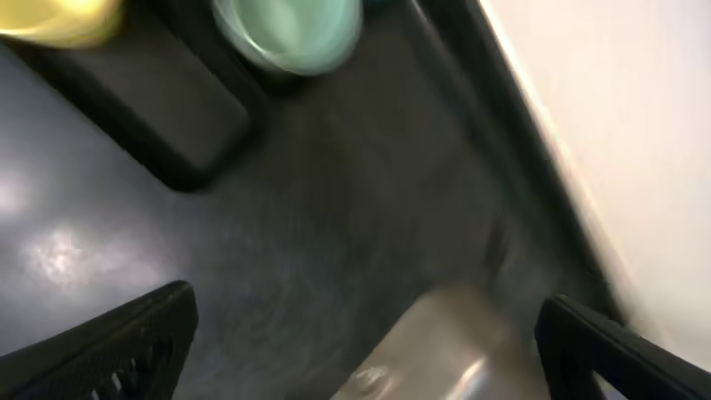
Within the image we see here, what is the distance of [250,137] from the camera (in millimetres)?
286

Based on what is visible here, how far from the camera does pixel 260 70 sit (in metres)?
0.280

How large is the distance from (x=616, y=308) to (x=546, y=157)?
0.346 metres

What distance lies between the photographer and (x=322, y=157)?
1.037 ft

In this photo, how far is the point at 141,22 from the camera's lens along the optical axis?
0.787 ft

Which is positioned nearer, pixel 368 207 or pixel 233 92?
pixel 233 92

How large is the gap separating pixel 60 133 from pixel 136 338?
21.8 cm

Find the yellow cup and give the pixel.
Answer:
(56,17)

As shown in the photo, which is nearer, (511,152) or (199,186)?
(199,186)

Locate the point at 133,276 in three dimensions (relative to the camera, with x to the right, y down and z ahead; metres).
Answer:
(-0.158, 0.056, 0.265)

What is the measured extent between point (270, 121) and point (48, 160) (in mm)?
149

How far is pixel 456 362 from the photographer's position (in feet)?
1.440

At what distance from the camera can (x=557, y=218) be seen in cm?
45.4

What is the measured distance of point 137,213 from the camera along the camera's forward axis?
0.850ft

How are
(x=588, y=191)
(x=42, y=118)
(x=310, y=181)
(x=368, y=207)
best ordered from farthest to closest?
(x=588, y=191)
(x=368, y=207)
(x=310, y=181)
(x=42, y=118)

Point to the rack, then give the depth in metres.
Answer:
(144, 106), 0.249 metres

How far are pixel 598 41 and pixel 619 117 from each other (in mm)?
75

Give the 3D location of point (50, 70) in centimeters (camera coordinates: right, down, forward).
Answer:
(-18.7, -8.2, 22.4)

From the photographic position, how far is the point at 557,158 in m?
0.382
